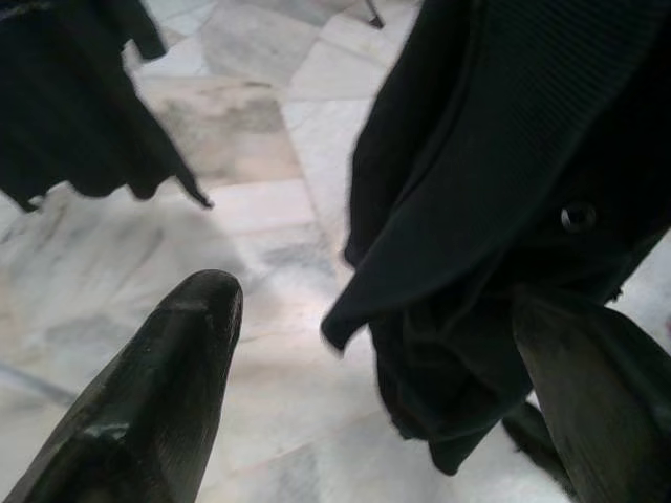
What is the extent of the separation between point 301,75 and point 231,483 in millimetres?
891

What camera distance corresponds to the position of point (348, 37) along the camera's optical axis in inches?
43.58

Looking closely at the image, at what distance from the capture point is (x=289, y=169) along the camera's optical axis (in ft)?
3.021

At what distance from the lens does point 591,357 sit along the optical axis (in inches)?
2.82

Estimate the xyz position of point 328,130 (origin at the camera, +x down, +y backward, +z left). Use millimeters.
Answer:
(-271, -967, 25)

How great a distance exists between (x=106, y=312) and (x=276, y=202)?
38.9 cm

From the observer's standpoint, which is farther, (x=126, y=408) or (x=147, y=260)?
(x=147, y=260)

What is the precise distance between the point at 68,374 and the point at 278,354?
0.384m

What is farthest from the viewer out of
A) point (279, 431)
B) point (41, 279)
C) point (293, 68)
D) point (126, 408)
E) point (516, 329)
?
point (293, 68)

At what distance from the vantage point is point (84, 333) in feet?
2.572

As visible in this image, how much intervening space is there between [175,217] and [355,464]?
586 mm

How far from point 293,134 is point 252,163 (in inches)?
4.68

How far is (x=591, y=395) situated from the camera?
0.236ft

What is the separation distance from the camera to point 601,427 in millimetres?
70

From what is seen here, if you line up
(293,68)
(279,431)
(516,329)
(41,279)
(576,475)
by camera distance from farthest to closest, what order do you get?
1. (293,68)
2. (41,279)
3. (279,431)
4. (516,329)
5. (576,475)

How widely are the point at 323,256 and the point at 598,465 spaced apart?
0.764 metres

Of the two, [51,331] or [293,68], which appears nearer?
[51,331]

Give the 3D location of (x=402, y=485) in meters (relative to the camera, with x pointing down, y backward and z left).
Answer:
(0.367, -0.649, -0.097)

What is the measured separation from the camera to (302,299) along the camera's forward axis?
0.792 m

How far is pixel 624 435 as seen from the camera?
65 mm

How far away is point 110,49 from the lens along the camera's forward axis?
0.490 metres

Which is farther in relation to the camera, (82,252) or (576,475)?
(82,252)

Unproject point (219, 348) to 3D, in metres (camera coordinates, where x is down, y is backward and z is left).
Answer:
(0.019, -0.081, 0.023)
